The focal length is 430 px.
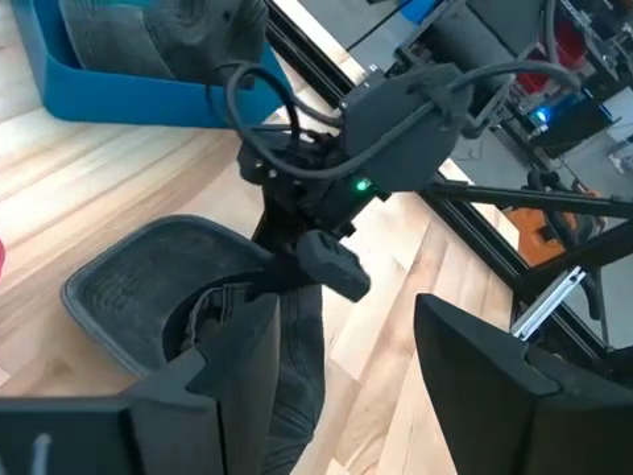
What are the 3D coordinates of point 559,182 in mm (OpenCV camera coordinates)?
(1425, -320, 2507)

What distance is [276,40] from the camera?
26.08 inches

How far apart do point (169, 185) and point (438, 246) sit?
1.349 feet

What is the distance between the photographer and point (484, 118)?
0.300 m

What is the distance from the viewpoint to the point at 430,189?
69.3 cm

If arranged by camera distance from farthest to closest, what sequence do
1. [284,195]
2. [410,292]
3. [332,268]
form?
[410,292] → [284,195] → [332,268]

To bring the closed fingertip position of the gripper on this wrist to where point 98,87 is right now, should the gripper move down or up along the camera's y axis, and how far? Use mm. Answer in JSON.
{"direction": "up", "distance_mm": 149}

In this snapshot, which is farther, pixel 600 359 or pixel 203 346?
pixel 600 359

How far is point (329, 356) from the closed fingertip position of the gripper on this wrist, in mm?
334

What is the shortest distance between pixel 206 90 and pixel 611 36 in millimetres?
4340

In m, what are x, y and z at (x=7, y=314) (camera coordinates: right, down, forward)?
(-0.210, 0.052, 0.283)

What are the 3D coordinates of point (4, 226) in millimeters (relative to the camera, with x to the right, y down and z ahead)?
(-231, -8, 309)

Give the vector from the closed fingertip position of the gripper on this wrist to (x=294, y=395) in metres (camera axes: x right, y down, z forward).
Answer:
(-0.026, 0.107, 0.231)

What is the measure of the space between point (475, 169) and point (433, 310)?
10.777ft

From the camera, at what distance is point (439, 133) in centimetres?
25.0

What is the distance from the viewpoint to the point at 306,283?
359 mm

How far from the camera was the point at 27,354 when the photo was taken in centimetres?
27.9

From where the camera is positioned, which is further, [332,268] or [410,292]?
[410,292]

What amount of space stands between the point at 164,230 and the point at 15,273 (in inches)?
4.39

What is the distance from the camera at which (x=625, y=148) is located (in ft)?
13.582

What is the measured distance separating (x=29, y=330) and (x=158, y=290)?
0.299 feet

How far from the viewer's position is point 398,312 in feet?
1.715

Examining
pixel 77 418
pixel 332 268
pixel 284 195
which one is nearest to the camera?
pixel 77 418

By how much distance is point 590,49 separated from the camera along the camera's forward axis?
3.497m

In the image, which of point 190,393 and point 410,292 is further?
point 410,292

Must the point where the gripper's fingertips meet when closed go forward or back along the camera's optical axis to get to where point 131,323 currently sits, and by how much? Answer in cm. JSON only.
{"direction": "forward", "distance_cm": 20.6}
